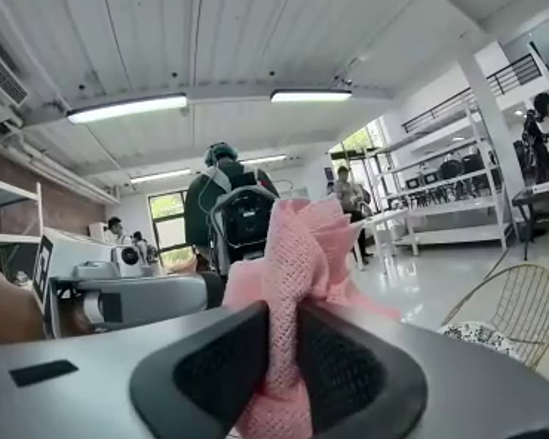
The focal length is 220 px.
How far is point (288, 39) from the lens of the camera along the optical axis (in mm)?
1785

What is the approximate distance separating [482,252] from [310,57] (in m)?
3.082

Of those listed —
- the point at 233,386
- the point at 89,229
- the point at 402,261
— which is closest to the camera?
the point at 233,386

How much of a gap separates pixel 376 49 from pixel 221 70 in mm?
1828

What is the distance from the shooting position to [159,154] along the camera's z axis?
3681 millimetres

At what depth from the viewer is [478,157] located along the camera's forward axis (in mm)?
2068

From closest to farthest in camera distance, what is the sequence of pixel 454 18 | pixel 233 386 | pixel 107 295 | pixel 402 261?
pixel 233 386 < pixel 107 295 < pixel 454 18 < pixel 402 261

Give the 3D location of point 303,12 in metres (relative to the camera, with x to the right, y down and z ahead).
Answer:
(0.239, -1.787, 1.458)

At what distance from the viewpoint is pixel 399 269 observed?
277.1cm

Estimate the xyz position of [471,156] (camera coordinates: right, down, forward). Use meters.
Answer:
(2.447, -0.721, 2.151)

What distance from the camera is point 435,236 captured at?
2.945 metres

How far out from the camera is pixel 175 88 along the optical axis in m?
2.148

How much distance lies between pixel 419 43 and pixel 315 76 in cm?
140.1

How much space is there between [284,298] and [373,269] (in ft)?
11.312

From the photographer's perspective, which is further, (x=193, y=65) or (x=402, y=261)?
(x=402, y=261)

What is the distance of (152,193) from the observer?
4.425m

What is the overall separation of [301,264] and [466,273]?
8.893ft

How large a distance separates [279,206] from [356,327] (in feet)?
0.220

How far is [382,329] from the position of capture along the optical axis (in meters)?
0.071

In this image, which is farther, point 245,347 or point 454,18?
point 454,18

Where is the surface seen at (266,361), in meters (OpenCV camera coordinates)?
(-0.005, 0.072, 0.107)

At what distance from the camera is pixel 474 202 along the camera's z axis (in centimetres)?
232.1
